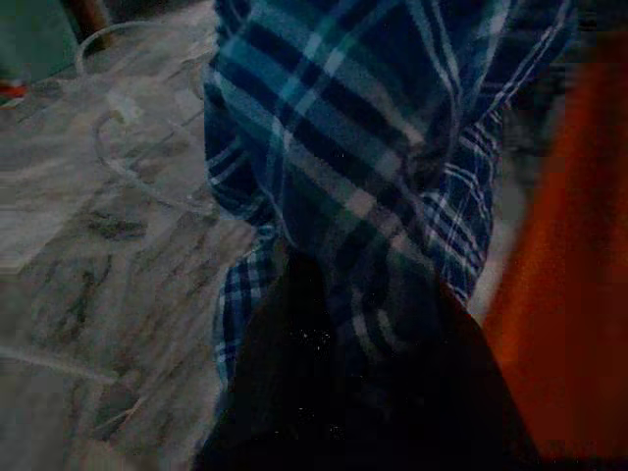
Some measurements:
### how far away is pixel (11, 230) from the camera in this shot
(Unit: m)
1.039 metres

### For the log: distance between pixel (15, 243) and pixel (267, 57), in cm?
120.3 centimetres

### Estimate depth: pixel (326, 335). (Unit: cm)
6.8 centimetres

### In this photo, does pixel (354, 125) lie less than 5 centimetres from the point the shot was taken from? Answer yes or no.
no

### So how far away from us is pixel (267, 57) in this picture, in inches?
2.7 inches

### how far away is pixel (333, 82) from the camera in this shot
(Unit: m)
0.064 metres

